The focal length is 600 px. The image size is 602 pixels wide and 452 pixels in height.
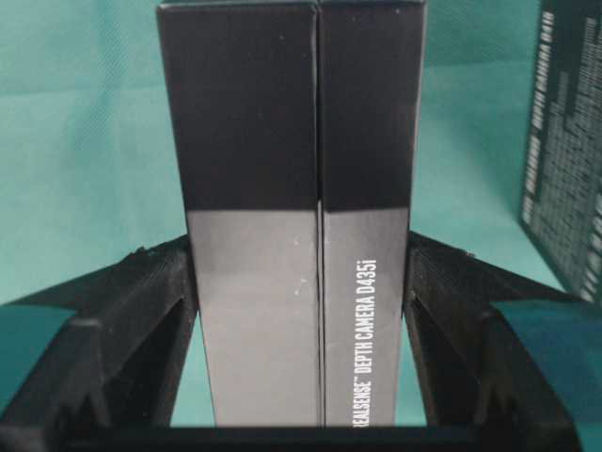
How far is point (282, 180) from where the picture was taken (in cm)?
13.4

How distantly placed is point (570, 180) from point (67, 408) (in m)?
0.231

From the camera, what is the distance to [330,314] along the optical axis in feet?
0.492

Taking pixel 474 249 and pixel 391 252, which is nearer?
pixel 391 252

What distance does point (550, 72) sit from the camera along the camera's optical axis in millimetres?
260

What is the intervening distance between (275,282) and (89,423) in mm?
59

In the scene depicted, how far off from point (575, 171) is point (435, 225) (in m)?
0.077

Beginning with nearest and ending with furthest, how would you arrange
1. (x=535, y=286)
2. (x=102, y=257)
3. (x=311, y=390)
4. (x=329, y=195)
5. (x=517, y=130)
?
(x=535, y=286) → (x=329, y=195) → (x=311, y=390) → (x=517, y=130) → (x=102, y=257)

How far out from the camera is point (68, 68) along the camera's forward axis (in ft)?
0.875

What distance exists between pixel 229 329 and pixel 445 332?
0.056 m

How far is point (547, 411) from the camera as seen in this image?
0.088 metres

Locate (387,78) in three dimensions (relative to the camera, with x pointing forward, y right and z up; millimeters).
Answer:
(124, 20, 30)

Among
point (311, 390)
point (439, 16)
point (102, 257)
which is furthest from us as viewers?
point (102, 257)

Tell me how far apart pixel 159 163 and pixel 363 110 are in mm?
180

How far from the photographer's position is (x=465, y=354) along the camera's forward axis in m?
0.113

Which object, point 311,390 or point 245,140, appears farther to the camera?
point 311,390

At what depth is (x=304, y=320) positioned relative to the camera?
15.1 centimetres

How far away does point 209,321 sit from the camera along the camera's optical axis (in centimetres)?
15.1

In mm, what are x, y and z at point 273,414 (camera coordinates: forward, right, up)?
(164, -5, -53)

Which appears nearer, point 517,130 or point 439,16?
point 439,16

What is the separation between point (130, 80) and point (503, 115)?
17.5 centimetres

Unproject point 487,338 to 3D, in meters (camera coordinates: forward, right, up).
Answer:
(0.099, 0.032, -0.019)

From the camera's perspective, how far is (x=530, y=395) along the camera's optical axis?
89mm
